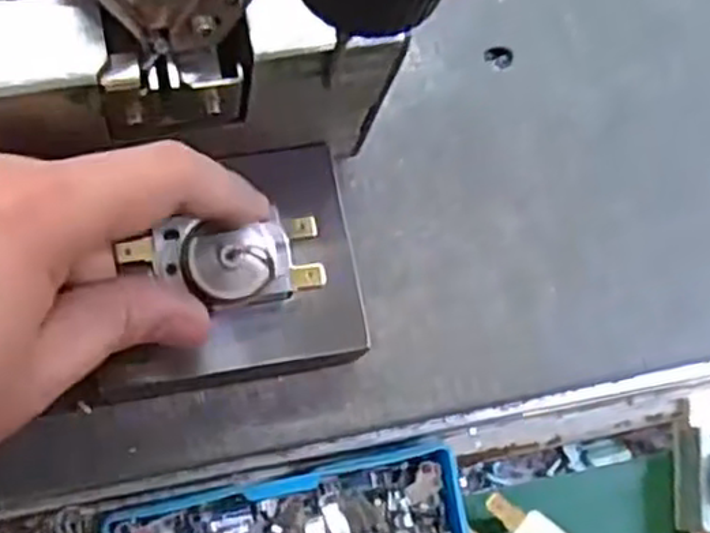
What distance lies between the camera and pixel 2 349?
0.547 feet

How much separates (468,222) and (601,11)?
3.99 inches

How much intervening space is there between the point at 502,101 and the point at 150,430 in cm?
16.8

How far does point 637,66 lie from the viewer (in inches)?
12.98

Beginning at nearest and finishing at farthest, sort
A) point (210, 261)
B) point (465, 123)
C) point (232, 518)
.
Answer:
point (210, 261), point (232, 518), point (465, 123)

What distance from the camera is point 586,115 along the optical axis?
0.319 m

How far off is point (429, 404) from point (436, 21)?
136 millimetres

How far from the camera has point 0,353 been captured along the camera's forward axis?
16.7 cm

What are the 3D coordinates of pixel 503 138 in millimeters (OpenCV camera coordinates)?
(51, -44, 309)

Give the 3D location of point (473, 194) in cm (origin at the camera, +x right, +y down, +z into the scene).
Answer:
(4.0, -2.4, 30.0)

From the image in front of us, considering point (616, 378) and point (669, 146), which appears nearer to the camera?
point (616, 378)

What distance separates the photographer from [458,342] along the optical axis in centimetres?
28.6

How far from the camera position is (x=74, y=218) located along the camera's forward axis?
17.9 centimetres

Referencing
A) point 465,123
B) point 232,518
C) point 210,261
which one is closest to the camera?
point 210,261

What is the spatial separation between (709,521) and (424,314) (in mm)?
123

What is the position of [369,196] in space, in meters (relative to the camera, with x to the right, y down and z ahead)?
(0.005, -0.023, 0.293)

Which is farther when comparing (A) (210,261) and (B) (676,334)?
(B) (676,334)

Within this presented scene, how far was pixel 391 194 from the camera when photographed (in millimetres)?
295

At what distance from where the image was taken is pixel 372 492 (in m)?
0.285

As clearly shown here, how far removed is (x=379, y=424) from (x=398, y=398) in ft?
0.035

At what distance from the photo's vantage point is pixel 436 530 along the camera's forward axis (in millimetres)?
283

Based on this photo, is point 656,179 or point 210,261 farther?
point 656,179
